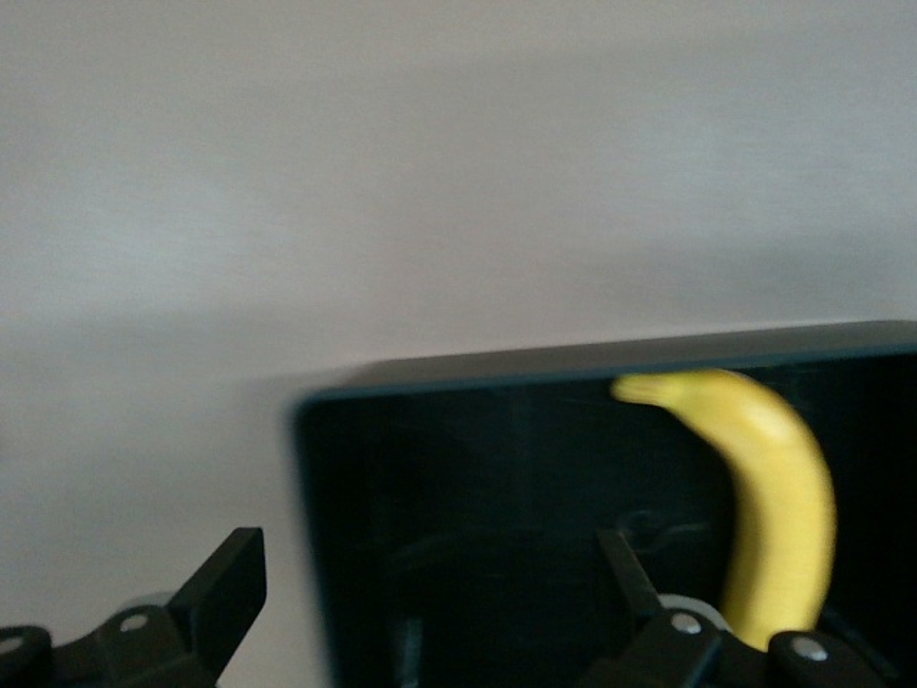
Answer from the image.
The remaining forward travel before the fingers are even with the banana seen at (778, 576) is 10.8 centimeters.
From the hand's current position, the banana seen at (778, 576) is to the right.
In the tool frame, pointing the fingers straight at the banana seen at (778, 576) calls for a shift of 16.9 centimeters to the right and 6.2 centimeters down.
